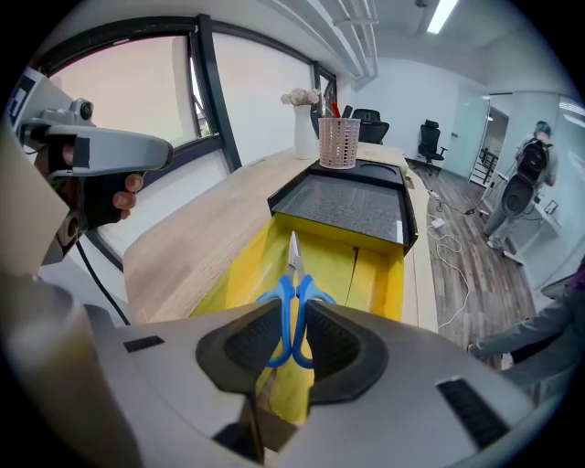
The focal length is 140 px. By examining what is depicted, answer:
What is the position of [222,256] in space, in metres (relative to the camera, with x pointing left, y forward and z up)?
(0.131, 0.234, -0.043)

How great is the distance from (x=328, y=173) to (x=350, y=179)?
4.7cm

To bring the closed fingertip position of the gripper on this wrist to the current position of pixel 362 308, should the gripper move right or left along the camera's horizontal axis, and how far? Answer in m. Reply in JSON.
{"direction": "right", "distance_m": 0.089}

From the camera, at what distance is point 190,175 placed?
70.0cm

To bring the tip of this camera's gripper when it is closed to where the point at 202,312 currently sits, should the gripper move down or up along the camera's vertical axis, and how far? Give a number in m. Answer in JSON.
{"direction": "down", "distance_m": 0.037}

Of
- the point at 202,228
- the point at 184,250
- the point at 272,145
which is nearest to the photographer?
the point at 184,250

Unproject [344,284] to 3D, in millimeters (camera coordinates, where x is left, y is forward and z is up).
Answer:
(-66, 171, -69)

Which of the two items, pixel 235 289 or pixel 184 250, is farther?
pixel 184 250

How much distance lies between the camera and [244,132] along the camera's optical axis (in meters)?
0.926

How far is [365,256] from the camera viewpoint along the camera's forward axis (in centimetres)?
19.5

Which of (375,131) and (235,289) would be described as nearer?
(235,289)

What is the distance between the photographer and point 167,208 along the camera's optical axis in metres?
0.651

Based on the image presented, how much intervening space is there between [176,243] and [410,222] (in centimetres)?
45.3

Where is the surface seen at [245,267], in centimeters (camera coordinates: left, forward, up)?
(6.8, 18.3, -4.8)

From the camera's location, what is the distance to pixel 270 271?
0.656 ft

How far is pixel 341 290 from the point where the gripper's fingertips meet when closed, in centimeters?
9.3

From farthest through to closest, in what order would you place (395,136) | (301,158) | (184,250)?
(395,136), (301,158), (184,250)

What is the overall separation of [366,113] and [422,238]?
5.392ft

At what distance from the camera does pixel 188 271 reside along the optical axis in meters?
0.214

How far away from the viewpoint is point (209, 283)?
7.69 inches

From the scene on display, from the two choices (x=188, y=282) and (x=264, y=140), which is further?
(x=264, y=140)

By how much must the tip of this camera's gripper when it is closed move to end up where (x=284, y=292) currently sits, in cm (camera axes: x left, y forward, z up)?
(0.2, 1.6, -0.2)

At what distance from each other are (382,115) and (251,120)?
10.927ft

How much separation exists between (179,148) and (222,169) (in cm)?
33.4

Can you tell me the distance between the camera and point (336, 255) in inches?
8.06

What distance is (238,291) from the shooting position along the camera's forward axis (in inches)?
7.04

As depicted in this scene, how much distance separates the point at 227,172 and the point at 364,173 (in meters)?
0.972
